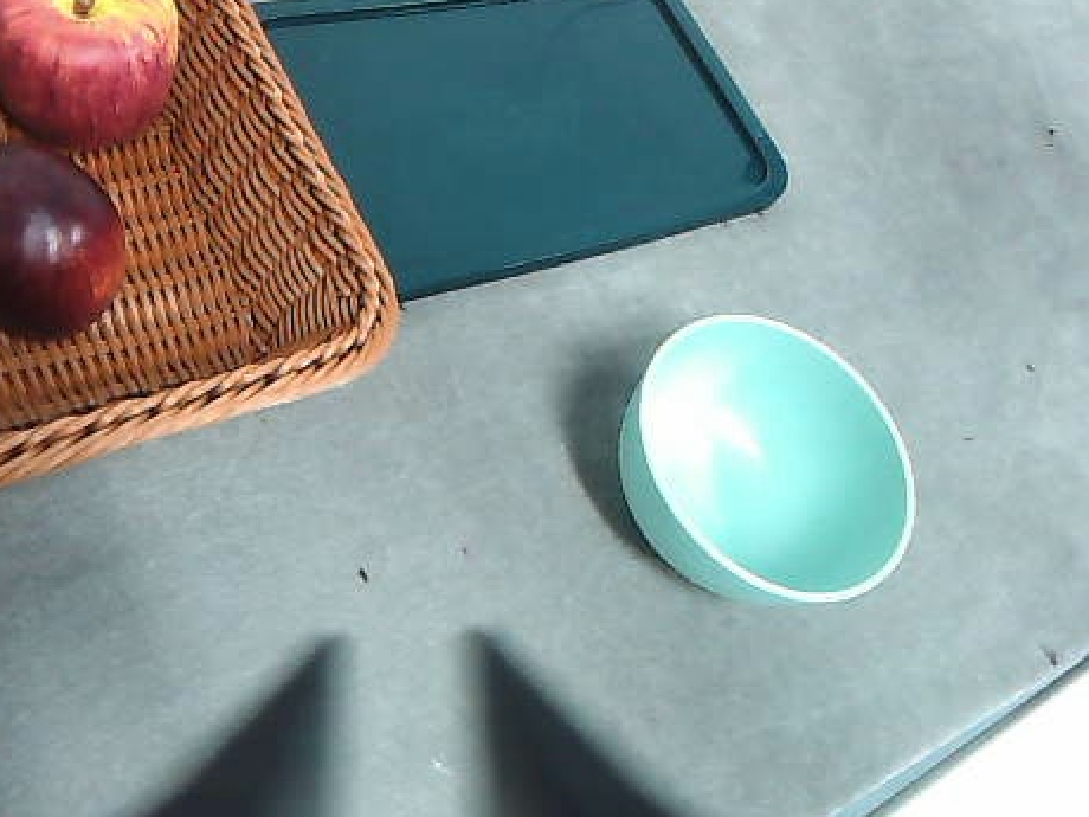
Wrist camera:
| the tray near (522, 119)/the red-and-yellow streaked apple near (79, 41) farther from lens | the tray |
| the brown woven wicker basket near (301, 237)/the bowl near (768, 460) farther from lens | the bowl |
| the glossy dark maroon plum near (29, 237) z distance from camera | 35 cm |
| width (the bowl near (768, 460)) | 12 cm |
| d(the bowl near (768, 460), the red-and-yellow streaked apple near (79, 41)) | 33 cm |
